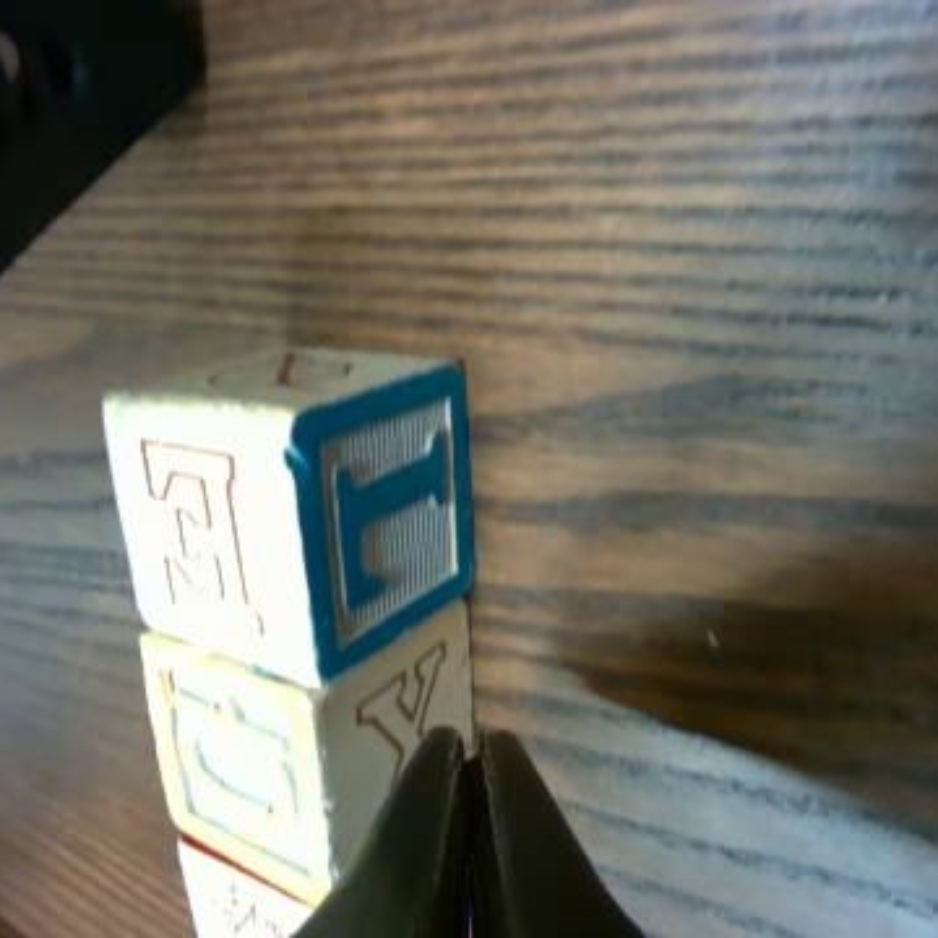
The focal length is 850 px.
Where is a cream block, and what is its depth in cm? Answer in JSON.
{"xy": [293, 457], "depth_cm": 8.1}
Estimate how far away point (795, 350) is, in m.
0.080
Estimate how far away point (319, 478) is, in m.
0.084
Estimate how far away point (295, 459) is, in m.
0.081
